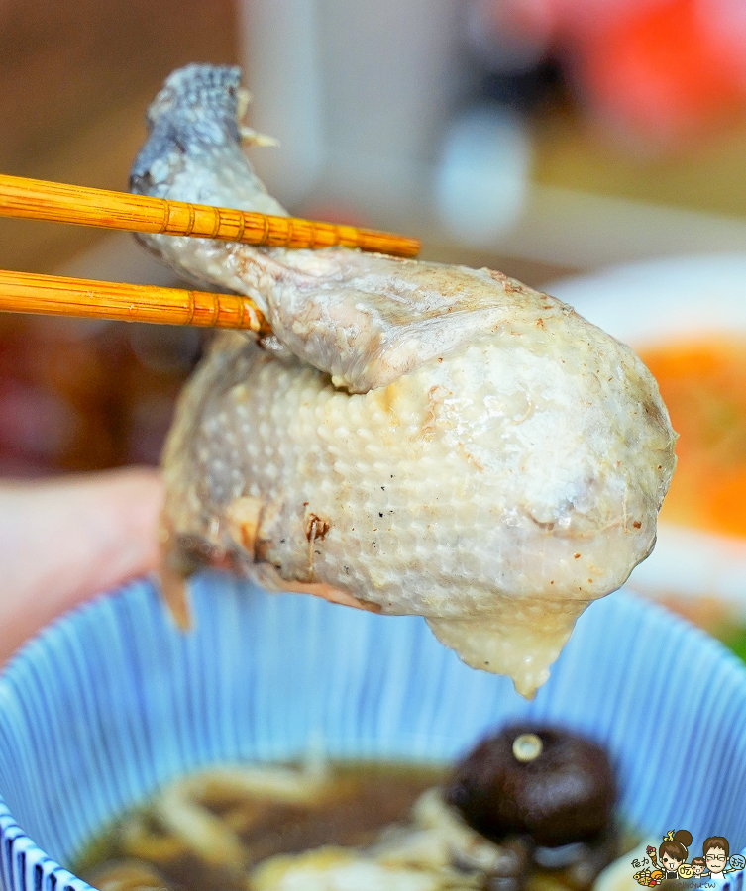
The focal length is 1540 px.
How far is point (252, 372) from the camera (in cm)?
34.1
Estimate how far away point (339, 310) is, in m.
0.313
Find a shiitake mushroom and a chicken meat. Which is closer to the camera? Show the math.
Shiitake mushroom: at (535, 786), depth: about 37.8 cm
Chicken meat: at (398, 422), depth: about 29.9 cm
Compare the depths: 29.9 < 37.8
Closer to the camera: chicken meat
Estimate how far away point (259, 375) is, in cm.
33.8
